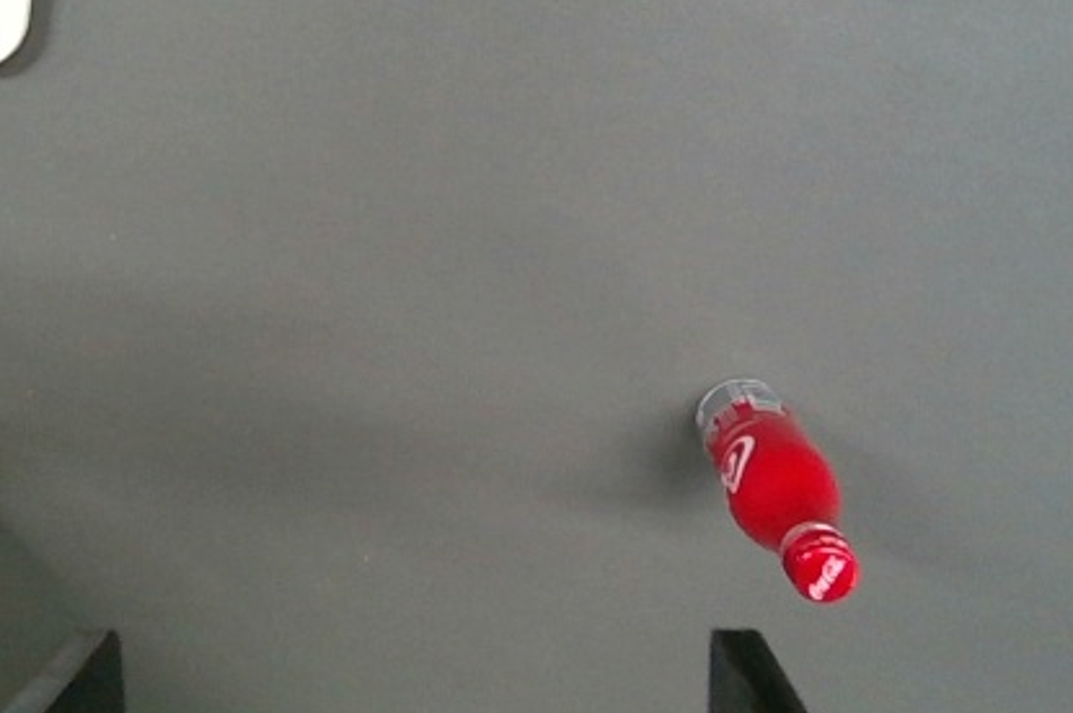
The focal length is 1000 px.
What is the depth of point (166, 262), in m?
0.566
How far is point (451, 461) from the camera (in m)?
0.586
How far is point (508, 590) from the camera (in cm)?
60.3
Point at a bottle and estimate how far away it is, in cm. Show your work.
Location: (774, 474)
Edge pixels: (733, 515), (827, 468)
Span in the image = √((827 - 733)² + (515 - 468)²) = 105 px
Physical span ≈ 4.9 cm
Depth = focal length × physical span / span in the image = 1000 × 4.9 / 105 = 46.7 cm
